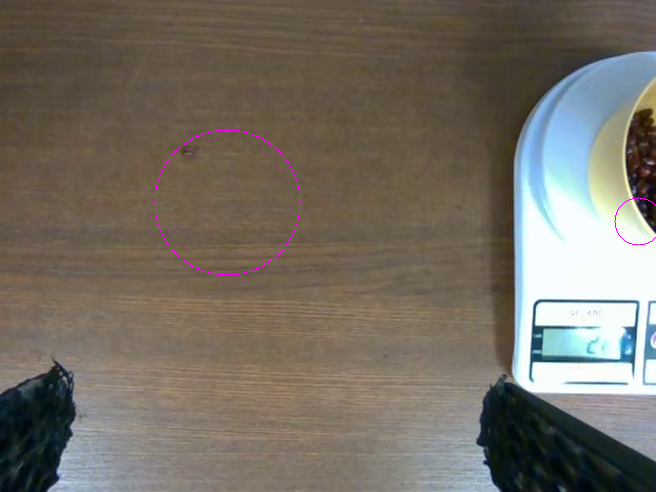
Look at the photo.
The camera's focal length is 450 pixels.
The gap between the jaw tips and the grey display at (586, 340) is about 27.7 centimetres.
